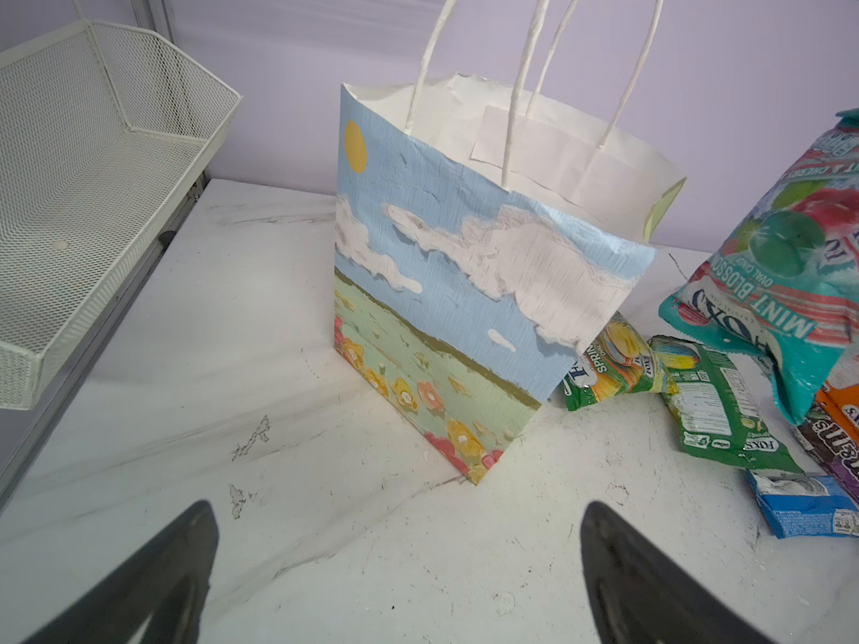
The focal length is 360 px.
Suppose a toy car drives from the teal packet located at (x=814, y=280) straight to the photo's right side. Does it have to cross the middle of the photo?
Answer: no
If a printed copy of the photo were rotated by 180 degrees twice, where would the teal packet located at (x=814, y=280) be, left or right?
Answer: right
